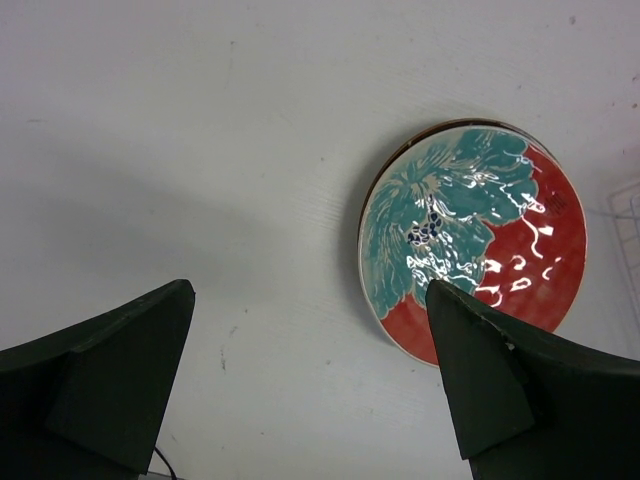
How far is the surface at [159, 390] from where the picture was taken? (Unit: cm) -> About 12.0 centimetres.
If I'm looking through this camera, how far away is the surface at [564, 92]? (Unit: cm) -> About 37.4 centimetres.
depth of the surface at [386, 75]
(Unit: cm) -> About 35.0 centimetres.
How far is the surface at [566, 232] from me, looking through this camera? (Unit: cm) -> About 35.2 centimetres.
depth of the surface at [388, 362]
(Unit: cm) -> About 37.6 centimetres.
